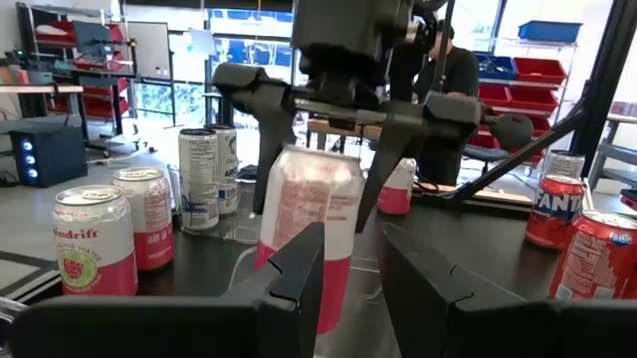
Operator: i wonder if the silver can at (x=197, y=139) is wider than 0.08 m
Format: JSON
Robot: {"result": false}
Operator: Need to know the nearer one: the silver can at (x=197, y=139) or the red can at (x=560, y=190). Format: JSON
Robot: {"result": "silver can"}
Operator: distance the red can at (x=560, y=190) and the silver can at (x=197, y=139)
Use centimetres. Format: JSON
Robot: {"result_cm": 63.1}
